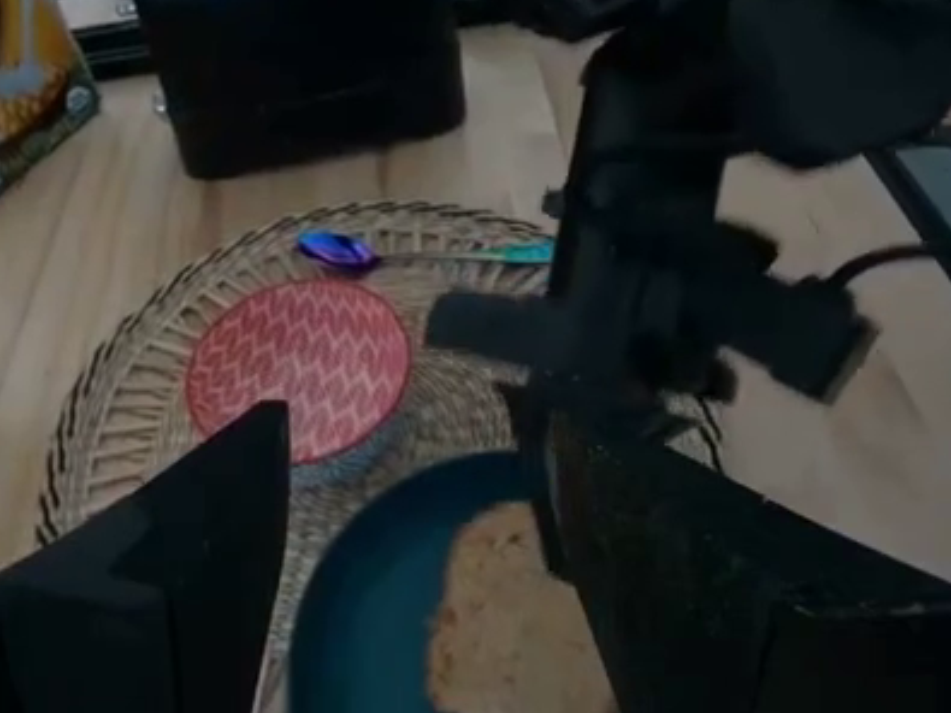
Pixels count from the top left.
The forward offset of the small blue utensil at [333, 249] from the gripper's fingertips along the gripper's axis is 40.6 centimeters.
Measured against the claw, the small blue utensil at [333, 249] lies left.
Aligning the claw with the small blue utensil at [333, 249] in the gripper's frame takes 3.0 centimeters to the left and 8.5 centimeters down.
